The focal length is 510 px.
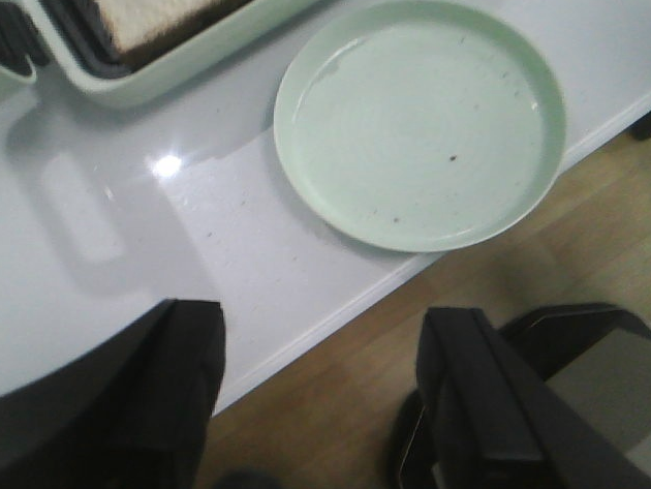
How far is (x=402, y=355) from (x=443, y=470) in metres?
1.00

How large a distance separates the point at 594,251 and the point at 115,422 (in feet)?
3.86

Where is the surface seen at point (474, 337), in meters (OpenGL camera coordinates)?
(0.029, -0.018, -0.100)

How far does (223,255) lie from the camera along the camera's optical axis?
0.33 meters

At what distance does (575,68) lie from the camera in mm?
341

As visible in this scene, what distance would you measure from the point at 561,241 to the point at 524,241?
0.254 ft

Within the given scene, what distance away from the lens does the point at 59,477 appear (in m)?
0.07

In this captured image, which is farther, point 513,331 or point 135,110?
point 513,331

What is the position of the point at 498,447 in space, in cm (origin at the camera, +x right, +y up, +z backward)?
(2.5, -2.9, -7.5)

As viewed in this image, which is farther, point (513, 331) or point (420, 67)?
point (513, 331)

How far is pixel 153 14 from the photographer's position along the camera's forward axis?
0.926 ft

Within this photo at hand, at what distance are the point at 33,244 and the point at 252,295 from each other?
15.8 centimetres

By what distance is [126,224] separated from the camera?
1.134 feet

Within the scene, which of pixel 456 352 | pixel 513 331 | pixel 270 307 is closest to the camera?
pixel 456 352

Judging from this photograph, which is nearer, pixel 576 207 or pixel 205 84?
pixel 205 84

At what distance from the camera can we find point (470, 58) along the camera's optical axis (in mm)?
344

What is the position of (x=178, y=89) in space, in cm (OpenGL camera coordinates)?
(-10.8, 11.4, -36.8)

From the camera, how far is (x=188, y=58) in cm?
32.0

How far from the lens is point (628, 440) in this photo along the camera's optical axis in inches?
24.13

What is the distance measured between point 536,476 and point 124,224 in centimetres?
32.2

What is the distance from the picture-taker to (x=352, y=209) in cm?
32.5

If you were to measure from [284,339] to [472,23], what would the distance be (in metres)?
0.24

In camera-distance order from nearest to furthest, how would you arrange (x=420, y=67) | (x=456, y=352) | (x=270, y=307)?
1. (x=456, y=352)
2. (x=270, y=307)
3. (x=420, y=67)
